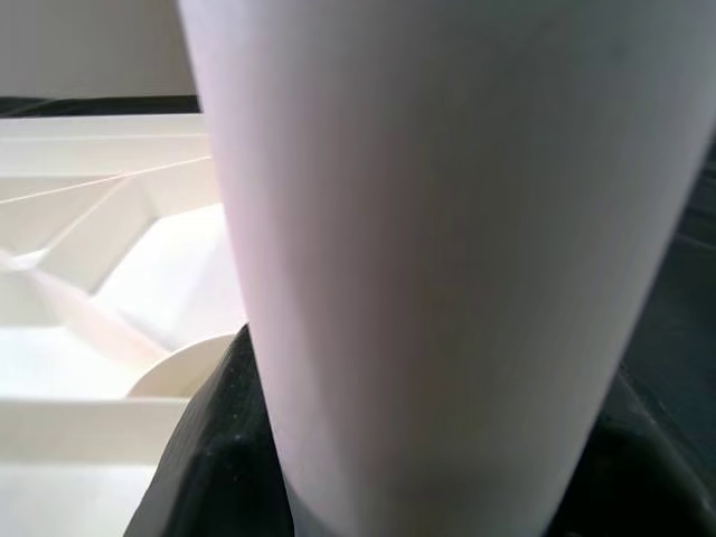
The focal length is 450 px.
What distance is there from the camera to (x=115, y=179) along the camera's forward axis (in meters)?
0.278

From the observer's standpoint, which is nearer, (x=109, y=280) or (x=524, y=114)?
(x=524, y=114)

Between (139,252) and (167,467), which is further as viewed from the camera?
(139,252)

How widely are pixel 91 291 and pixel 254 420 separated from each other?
211 millimetres

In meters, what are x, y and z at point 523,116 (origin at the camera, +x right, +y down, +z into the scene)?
(0.015, -0.013, 0.040)

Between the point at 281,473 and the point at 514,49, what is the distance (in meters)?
0.057

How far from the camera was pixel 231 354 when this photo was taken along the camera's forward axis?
0.230ft

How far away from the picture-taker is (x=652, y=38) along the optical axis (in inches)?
1.50

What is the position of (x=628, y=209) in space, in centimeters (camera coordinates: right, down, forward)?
(2.8, -0.6, 4.7)

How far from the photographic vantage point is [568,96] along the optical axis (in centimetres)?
4.0

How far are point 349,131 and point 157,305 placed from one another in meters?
0.209

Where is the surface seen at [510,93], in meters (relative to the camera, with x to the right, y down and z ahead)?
(0.013, -0.015, 0.039)

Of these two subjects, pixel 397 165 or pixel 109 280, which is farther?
pixel 109 280

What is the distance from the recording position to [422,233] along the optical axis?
0.044 meters

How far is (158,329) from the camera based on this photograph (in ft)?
0.692

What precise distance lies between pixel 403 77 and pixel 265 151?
0.052 ft

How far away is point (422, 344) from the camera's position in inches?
1.97

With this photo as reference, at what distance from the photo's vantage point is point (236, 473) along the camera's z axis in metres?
0.056

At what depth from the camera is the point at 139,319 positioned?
21.6 centimetres

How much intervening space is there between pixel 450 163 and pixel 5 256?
0.261 metres
